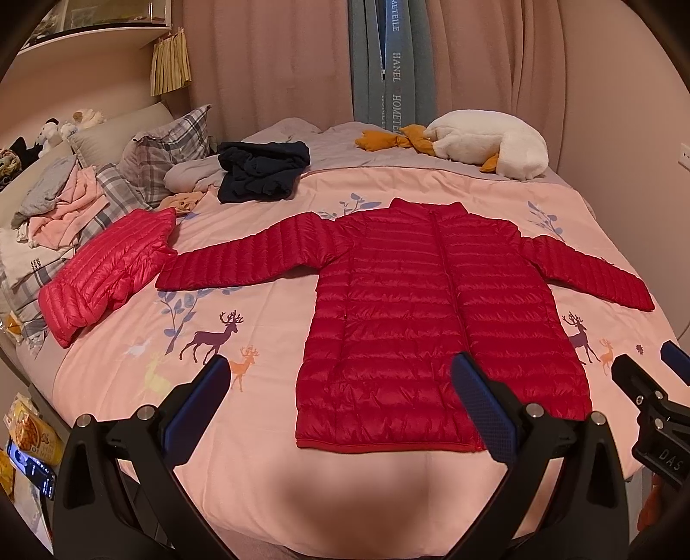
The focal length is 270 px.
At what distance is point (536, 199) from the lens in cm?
67.7

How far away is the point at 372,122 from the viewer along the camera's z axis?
1.28 m

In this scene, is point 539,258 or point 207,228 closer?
point 539,258

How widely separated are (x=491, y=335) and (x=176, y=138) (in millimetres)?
1350

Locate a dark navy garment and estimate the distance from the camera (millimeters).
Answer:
[263, 170], 730 millimeters

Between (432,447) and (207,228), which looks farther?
(207,228)

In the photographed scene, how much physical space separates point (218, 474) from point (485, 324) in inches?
15.57

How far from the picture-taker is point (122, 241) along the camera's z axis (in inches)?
19.71

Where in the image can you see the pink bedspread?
[268,328]

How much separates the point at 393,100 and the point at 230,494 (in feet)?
5.29

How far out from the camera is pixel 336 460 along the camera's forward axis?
0.24 meters

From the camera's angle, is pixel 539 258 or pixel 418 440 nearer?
pixel 418 440

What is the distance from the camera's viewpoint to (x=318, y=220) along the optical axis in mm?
548

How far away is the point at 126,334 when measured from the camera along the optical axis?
38.3cm

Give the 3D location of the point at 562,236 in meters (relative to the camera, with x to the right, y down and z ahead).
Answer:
(0.609, -0.120, 0.539)

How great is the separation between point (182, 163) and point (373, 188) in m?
0.75

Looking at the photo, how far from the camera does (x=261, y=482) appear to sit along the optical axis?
8.53 inches

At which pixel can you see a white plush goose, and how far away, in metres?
(487, 147), 0.730 metres

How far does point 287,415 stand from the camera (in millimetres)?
283

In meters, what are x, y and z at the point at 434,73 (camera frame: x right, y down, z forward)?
(0.478, -1.076, 1.012)
